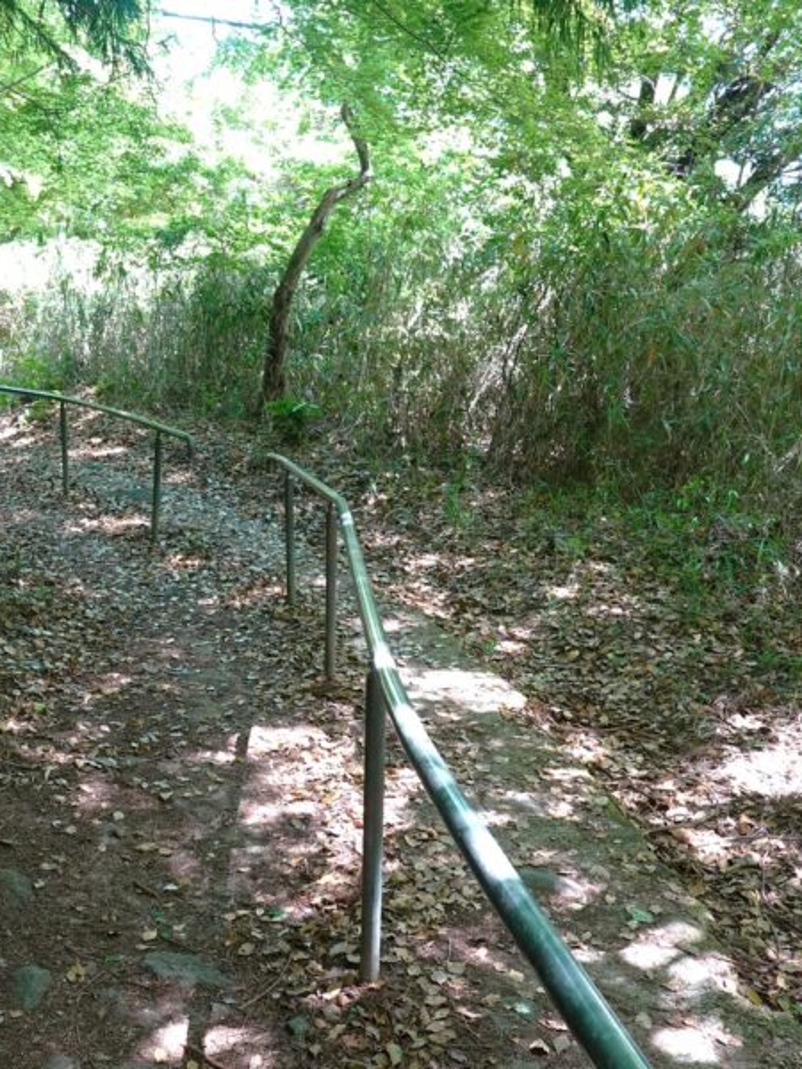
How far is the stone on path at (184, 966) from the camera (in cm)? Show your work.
Edges: (144, 965), (223, 975)
Actual size ≈ 23.9 cm
Size in the image = √((223 − 144)² + (975 − 965)²) = 80 px
Focal length ≈ 980 px
Depth = focal length × actual size / size in the image = 980 × 23.9 / 80 = 292.8 cm
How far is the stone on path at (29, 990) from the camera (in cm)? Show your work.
Edges: (31, 964), (31, 1009)
Actual size ≈ 13.2 cm
Size in the image = 1009 − 964 = 45 px
Depth = focal length × actual size / size in the image = 980 × 13.2 / 45 = 287.5 cm
